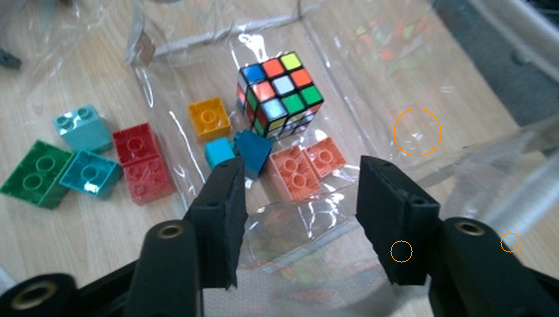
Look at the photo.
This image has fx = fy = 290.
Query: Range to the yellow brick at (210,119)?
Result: Somewhere near 27.0cm.
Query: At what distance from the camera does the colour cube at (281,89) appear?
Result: Roughly 24.2cm from the viewpoint.
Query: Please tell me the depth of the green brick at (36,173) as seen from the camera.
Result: 22.3cm, roughly.
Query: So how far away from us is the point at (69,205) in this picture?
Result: Somewhere near 24.0cm.
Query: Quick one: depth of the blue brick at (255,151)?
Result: 25.0cm or so.
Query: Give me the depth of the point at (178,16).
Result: The depth is 31.0cm.
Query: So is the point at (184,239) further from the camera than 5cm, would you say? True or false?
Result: True
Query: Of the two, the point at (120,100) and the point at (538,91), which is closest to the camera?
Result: The closer one is the point at (120,100).
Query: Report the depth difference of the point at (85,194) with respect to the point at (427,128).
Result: Around -8.4cm, I think.
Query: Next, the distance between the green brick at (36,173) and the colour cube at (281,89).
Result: About 20.6cm apart.
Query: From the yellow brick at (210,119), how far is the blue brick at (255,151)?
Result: Approximately 5.7cm.
